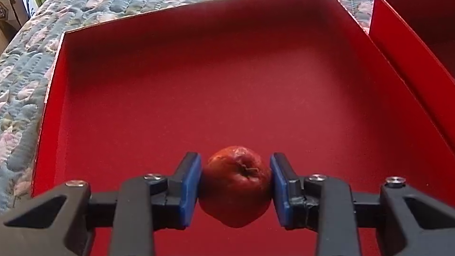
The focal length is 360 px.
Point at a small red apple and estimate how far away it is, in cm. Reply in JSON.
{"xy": [234, 190], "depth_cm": 12.7}
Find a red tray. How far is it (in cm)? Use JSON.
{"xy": [425, 30], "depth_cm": 26.8}
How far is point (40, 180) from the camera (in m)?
0.185
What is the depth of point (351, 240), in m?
0.069
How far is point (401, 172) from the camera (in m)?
0.202
